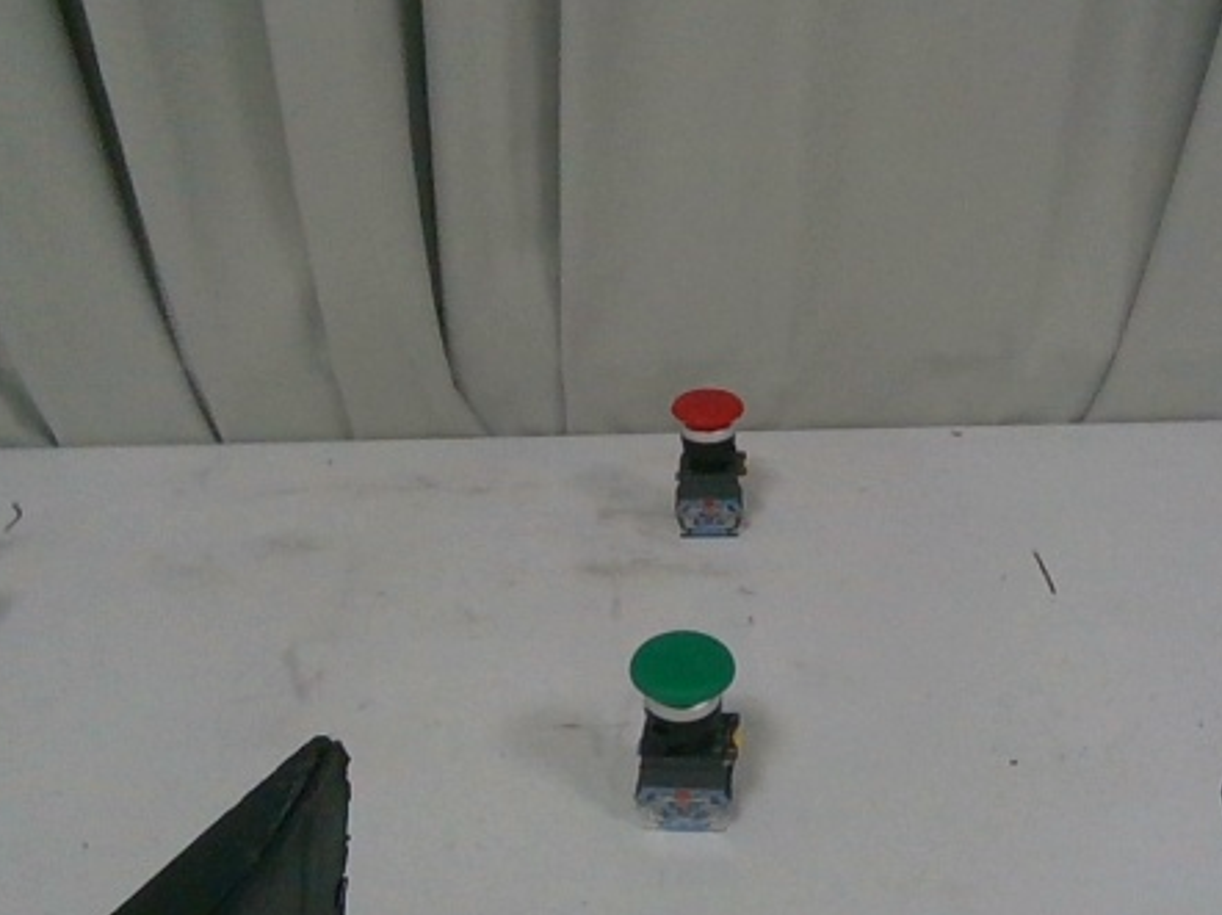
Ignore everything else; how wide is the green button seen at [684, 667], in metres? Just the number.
0.036
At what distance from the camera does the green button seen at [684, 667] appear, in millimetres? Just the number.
394
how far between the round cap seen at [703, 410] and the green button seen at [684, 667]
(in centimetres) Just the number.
21.1
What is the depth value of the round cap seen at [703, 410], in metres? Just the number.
0.576
